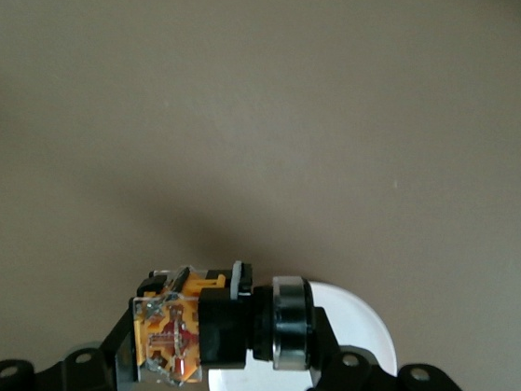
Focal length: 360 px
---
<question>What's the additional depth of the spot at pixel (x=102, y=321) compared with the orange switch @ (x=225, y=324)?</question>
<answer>about 22.8 centimetres</answer>
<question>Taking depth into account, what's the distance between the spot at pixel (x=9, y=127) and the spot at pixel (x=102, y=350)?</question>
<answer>about 31.2 centimetres</answer>
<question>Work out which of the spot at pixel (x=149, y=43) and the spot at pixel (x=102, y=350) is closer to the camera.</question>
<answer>the spot at pixel (x=102, y=350)</answer>
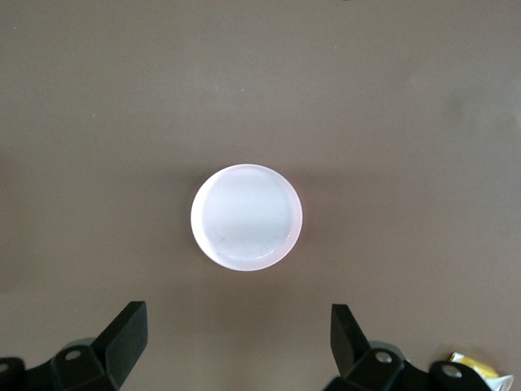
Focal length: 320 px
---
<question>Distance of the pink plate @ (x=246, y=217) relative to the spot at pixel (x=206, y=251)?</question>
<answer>about 8.8 centimetres</answer>
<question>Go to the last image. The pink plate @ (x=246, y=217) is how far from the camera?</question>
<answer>about 53.8 centimetres</answer>
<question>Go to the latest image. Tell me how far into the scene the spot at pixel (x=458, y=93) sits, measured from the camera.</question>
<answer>about 51.3 centimetres</answer>
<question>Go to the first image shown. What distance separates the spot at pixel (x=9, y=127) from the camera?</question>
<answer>about 33.7 centimetres</answer>
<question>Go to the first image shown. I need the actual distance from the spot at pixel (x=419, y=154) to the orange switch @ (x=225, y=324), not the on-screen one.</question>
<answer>about 29.8 centimetres</answer>
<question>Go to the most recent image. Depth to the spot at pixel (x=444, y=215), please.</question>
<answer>about 55.7 centimetres</answer>
